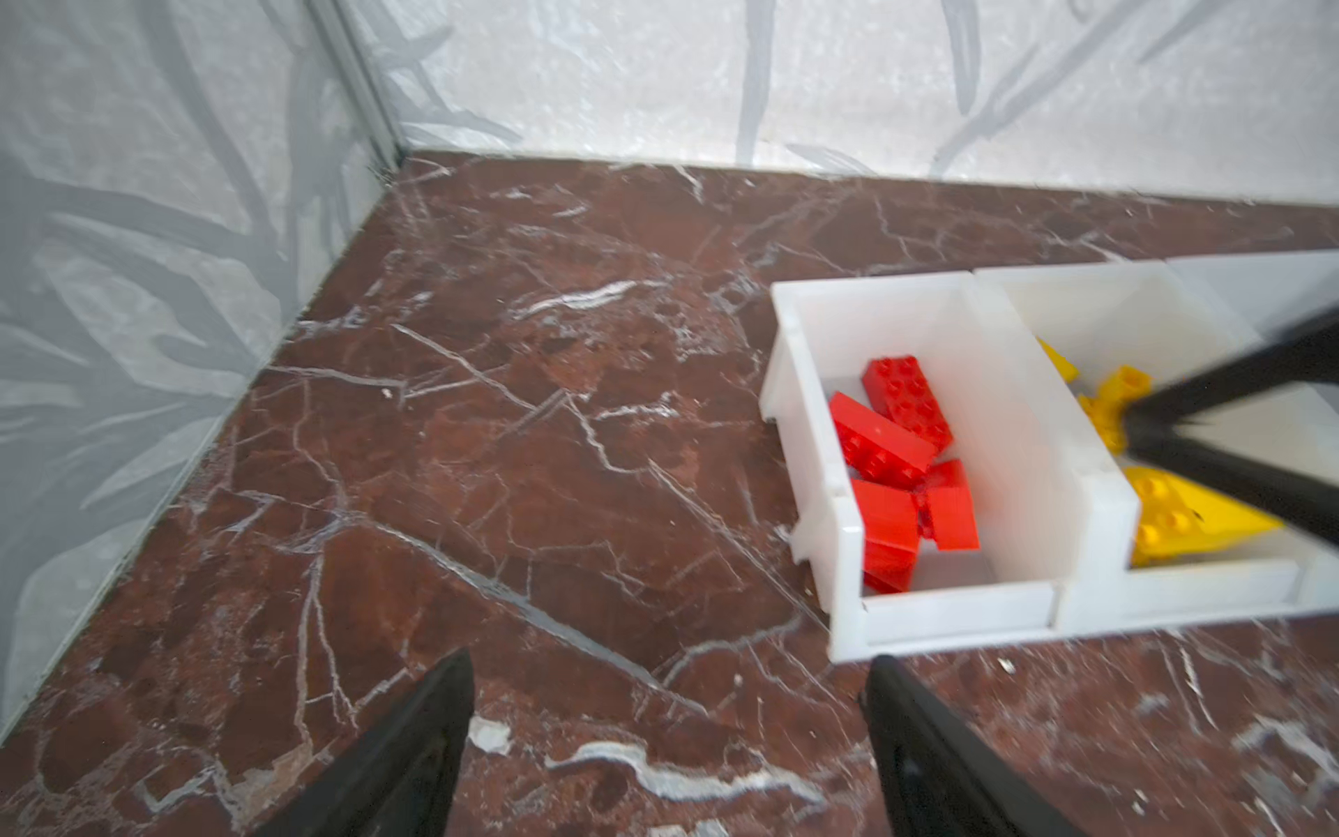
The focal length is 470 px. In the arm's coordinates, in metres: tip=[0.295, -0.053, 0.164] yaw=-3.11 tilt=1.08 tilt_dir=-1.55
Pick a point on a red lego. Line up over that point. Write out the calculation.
Red lego: at (899, 393)
Spot straight below the gripper: (658, 738)
Gap right in the picture ~ 0.154 m
Gap up in the picture ~ 0.170 m
Picture right, in the arm's axes = (cos(yaw), sin(yaw)) = (cos(-3.11), sin(-3.11)) = (-1.000, -0.032)
Picture up, in the arm's axes = (-sin(yaw), cos(yaw)) = (0.032, -1.000)
Move = gap right * picture right + gap up * picture up = 0.154 * (-1.000, -0.032) + 0.170 * (0.032, -1.000) = (-0.149, -0.175) m
Target = tip + move = (0.295, -0.053) + (-0.149, -0.175) = (0.146, -0.228) m
Distance to move = sqrt((-0.149)**2 + (-0.175)**2) = 0.230 m
Already lined up (within 0.02 m)? 0.230 >= 0.02, so no
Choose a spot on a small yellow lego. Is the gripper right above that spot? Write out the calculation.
Small yellow lego: at (1192, 521)
Spot straight below the gripper: (658, 738)
Gap right in the picture ~ 0.242 m
Gap up in the picture ~ 0.070 m
Picture right, in the arm's axes = (cos(yaw), sin(yaw)) = (cos(-3.11), sin(-3.11)) = (-1.000, -0.032)
Picture up, in the arm's axes = (-sin(yaw), cos(yaw)) = (0.032, -1.000)
Move = gap right * picture right + gap up * picture up = 0.242 * (-1.000, -0.032) + 0.070 * (0.032, -1.000) = (-0.240, -0.078) m
Target = tip + move = (0.295, -0.053) + (-0.240, -0.078) = (0.055, -0.131) m
Distance to move = sqrt((-0.240)**2 + (-0.078)**2) = 0.252 m
Lined up (within 0.02 m)? 0.252 >= 0.02, so no
